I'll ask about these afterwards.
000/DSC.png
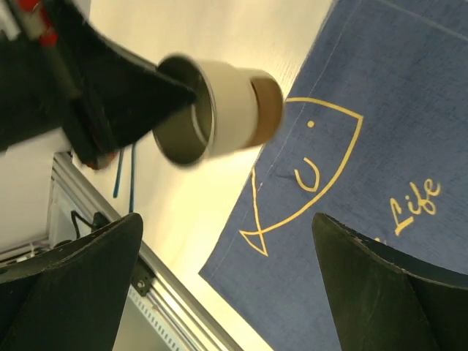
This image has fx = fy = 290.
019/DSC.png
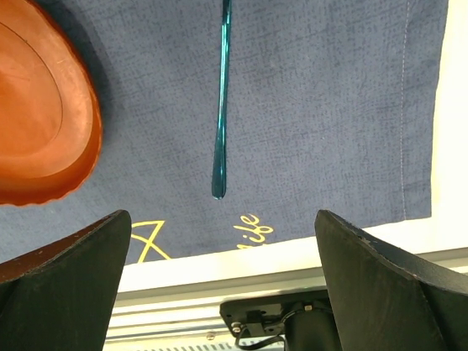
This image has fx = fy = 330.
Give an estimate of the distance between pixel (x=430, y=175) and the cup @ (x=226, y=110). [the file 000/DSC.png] 190 millimetres.
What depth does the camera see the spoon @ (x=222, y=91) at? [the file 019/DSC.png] 209 millimetres.
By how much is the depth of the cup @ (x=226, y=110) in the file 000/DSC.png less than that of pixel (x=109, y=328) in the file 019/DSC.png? 252 millimetres.
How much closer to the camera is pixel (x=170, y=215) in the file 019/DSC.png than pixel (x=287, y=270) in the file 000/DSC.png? 68 millimetres.
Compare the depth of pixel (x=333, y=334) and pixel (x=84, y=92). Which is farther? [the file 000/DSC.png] Pixel (x=333, y=334).
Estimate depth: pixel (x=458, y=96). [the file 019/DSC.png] 206 millimetres.
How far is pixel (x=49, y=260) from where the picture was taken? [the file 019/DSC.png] 85 millimetres.
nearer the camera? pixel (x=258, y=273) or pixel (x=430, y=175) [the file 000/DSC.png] Pixel (x=430, y=175).
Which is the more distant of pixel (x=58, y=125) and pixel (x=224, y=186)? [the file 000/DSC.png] Pixel (x=224, y=186).
